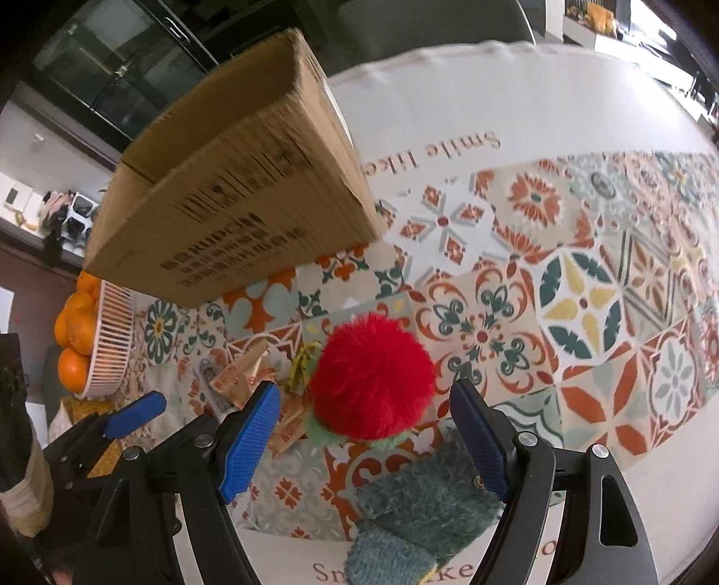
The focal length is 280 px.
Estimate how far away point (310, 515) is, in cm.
19.0
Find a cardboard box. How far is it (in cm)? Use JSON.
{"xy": [246, 183], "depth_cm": 13.0}
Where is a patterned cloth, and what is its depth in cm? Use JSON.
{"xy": [560, 285], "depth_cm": 17.5}
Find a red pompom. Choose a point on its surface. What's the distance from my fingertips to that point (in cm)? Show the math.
Where the fingertips would meet: pixel (365, 386), depth ≈ 12.9 cm
Red pompom: pixel (370, 384), depth ≈ 13.4 cm
Ahead = object depth - fingertip depth = 13.4 - 12.9 = 0.5 cm
Right of the fingertips ≈ 0.3 cm
Down from the fingertips ≈ 0.1 cm
Distance = √(ahead² + right² + down²) = √(0.5² + 0.3² + 0.1²) = 0.6 cm
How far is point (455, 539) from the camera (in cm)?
12.2
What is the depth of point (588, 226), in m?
0.175
